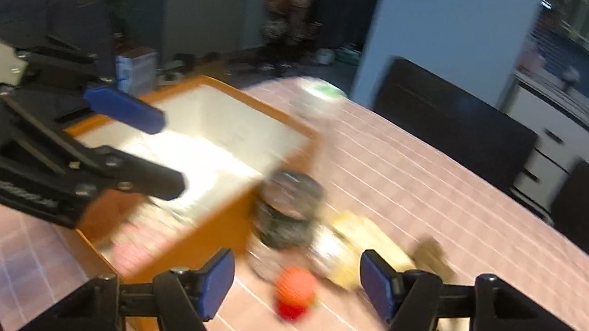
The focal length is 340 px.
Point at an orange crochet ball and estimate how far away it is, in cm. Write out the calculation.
Position in the image: (294, 283)
Endpoints: (275, 283), (315, 290)
Apparent span = √((315 − 275)² + (290 − 283)²) = 41 px
True span ≈ 4.0 cm
Depth = focal length × true span / apparent span = 340 × 4.0 / 41 = 33.2 cm
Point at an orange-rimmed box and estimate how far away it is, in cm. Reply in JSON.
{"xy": [203, 107], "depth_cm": 48.7}
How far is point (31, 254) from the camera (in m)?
0.298
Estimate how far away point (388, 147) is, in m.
0.643
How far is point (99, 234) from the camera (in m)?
0.335
